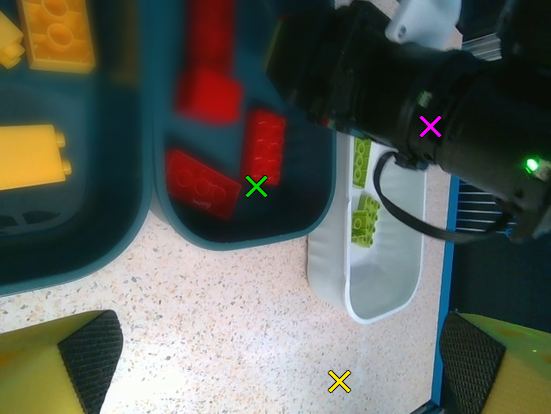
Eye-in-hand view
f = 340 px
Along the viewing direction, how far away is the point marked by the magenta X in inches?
6 inches

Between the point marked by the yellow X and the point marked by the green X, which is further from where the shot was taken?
the point marked by the yellow X

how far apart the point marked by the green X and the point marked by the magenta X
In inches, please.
7 inches

